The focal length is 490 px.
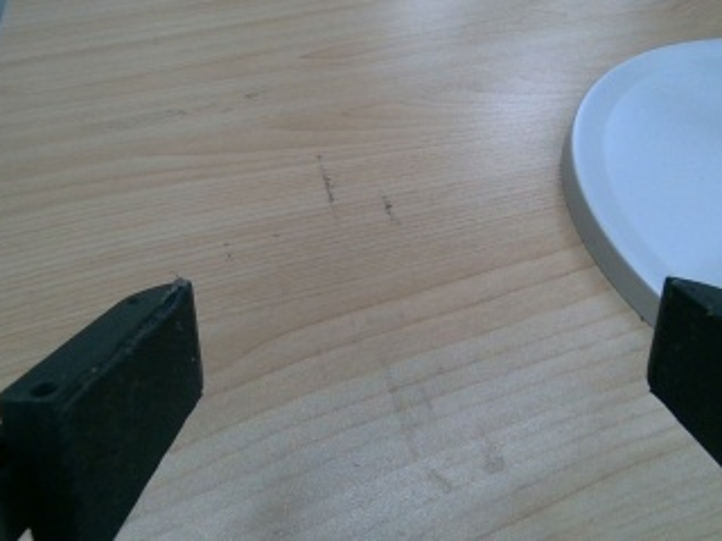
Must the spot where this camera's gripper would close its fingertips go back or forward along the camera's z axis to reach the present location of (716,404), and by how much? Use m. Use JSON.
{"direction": "back", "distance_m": 0.038}

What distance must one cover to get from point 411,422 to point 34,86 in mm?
254

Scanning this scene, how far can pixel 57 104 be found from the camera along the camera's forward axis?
0.244 m

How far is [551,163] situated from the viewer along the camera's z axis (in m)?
0.208

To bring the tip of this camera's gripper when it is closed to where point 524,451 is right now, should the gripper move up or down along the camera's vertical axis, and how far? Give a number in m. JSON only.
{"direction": "down", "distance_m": 0.045}

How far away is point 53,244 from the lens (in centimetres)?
19.1

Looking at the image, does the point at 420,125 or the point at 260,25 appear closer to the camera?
the point at 420,125

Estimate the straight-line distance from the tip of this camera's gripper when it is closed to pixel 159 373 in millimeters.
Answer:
57

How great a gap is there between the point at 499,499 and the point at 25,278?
179 millimetres

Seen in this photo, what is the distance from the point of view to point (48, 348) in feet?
0.540

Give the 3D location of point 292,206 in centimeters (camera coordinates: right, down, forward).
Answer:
(-2.8, -2.6, 19.8)

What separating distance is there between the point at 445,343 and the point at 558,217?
73mm

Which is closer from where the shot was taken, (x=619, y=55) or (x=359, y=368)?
(x=359, y=368)

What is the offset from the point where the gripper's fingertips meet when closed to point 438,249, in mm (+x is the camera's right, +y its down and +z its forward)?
(17, -16, 70)

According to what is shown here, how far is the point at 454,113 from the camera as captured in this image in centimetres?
23.0

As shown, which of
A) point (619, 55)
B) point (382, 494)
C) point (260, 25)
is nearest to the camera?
point (382, 494)

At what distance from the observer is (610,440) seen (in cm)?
14.0

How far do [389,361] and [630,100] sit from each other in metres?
0.162

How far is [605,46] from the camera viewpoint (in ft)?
0.856

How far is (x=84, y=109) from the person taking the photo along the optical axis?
24.1 centimetres

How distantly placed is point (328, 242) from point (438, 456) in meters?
0.087

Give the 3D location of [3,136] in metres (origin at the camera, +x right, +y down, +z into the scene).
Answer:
(-0.167, -0.063, 0.231)

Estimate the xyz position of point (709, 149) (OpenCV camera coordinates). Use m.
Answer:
(0.142, -0.049, 0.194)

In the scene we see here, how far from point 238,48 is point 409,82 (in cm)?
9.8

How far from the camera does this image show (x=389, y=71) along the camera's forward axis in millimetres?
252

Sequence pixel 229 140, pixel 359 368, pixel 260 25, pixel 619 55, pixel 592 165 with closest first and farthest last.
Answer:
pixel 359 368 < pixel 592 165 < pixel 229 140 < pixel 619 55 < pixel 260 25

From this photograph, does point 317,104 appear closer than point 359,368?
No
